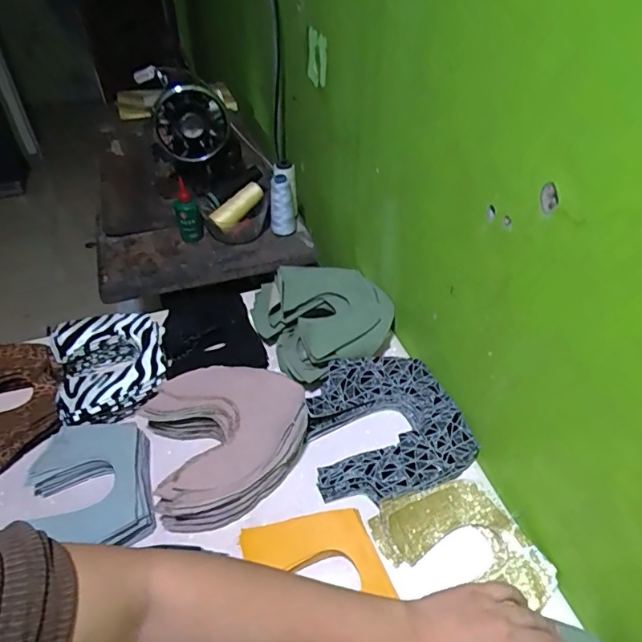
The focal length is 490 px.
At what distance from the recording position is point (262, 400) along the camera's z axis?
594 millimetres

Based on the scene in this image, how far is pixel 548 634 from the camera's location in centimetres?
39.0

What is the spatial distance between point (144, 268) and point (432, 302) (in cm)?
51.4

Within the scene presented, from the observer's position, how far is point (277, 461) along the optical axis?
0.550 meters

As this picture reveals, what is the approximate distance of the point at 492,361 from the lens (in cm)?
53.2

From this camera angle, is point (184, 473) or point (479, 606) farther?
point (184, 473)

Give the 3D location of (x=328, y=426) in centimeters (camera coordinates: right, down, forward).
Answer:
(1.0, 13.3, 62.0)

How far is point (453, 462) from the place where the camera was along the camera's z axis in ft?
1.847

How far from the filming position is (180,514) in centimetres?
51.4

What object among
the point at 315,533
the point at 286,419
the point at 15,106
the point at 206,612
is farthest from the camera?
the point at 15,106

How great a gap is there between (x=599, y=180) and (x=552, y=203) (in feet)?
0.162

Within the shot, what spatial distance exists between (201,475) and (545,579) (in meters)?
0.360

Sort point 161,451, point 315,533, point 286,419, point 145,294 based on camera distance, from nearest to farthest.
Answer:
point 315,533 < point 286,419 < point 161,451 < point 145,294

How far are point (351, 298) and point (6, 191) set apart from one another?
2.244 meters

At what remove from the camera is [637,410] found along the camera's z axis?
36.0cm

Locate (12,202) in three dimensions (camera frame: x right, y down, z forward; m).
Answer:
(-1.411, -0.541, 2.255)

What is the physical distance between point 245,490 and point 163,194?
2.217 ft

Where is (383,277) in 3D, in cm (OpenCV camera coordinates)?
(9.7, -6.8, 76.8)

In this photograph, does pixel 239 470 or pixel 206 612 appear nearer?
pixel 206 612

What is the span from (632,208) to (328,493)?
1.342 ft

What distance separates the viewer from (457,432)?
1.916ft

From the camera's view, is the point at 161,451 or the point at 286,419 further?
the point at 161,451

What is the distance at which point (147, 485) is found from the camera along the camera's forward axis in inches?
21.75
